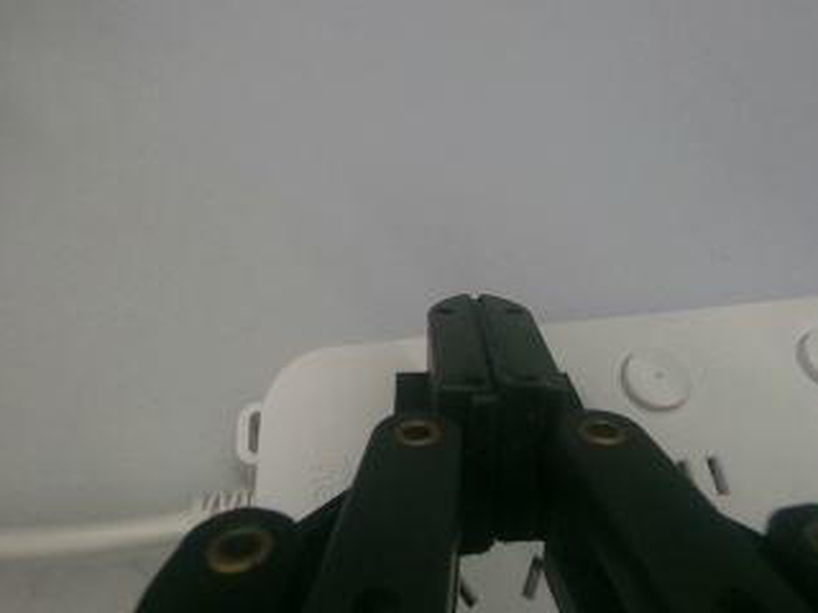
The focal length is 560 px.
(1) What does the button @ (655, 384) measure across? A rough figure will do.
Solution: 15 mm.
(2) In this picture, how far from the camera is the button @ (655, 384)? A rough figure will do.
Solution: 122 mm.
